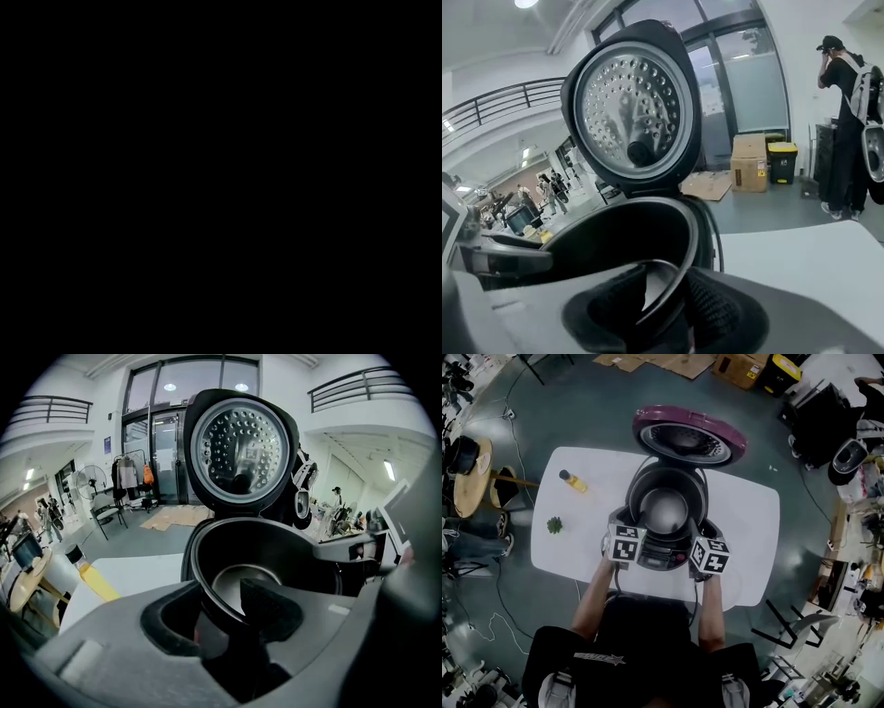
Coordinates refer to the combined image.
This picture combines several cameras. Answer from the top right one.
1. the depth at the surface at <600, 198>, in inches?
142.4 inches.
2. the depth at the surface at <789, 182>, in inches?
61.9 inches.
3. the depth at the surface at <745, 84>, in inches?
74.8 inches.
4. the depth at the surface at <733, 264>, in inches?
9.9 inches.
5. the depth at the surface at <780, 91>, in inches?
64.9 inches.
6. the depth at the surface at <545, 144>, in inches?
185.6 inches.
